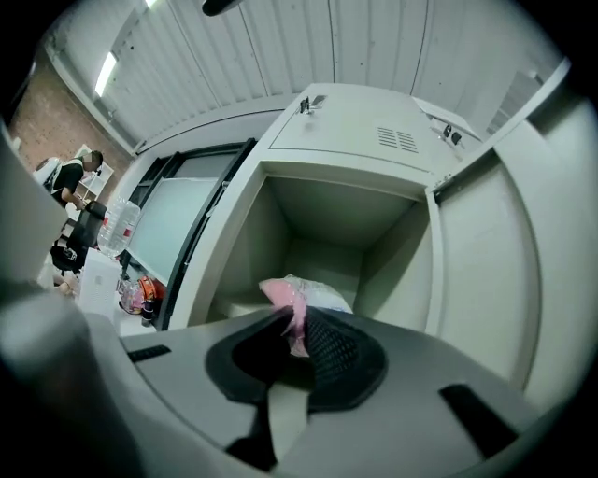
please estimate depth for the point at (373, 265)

0.375 metres

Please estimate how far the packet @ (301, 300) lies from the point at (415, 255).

0.189 metres

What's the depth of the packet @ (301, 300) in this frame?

0.112 metres

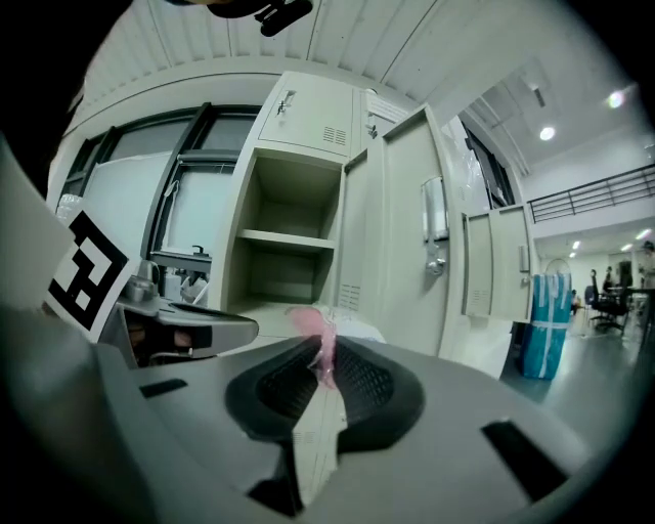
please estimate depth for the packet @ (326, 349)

0.105 metres

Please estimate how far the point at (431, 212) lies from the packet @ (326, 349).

0.209 metres

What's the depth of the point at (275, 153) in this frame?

0.348 metres

